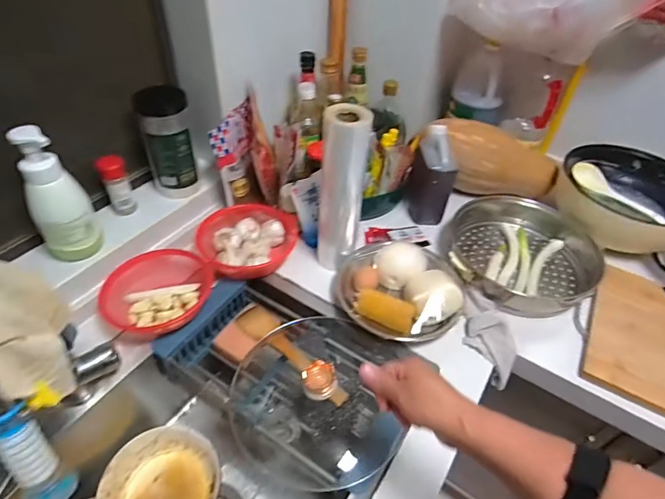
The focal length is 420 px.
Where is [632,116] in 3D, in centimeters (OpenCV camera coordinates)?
(87.4, -38.7, 123.2)

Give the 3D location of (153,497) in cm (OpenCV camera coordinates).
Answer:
(-27.9, 38.7, 66.1)

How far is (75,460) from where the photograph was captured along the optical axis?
0.636 metres

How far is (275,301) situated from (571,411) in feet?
1.799

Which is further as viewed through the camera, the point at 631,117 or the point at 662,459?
the point at 631,117

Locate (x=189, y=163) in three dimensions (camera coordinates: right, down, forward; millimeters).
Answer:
(-256, -154, 759)

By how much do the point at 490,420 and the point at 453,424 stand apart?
0.032m

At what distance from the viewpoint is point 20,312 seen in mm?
397

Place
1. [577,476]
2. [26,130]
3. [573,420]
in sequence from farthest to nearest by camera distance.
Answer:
1. [573,420]
2. [26,130]
3. [577,476]

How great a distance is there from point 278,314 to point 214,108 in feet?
1.279

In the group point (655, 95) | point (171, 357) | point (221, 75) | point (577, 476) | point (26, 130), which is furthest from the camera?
point (655, 95)

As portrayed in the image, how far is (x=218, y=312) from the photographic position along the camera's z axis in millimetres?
739

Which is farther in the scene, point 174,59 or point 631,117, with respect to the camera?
point 631,117

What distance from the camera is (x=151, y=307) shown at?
700 mm

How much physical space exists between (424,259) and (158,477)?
0.567 metres

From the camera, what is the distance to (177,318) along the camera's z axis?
687 mm

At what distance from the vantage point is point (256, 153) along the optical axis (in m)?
0.776

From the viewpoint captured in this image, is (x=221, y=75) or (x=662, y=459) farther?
(x=221, y=75)

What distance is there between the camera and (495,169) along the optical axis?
0.889 metres

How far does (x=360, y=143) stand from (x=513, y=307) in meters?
0.390

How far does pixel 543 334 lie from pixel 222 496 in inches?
27.67

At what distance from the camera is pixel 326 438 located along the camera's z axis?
0.647 m

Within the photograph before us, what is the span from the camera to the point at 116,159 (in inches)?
27.84
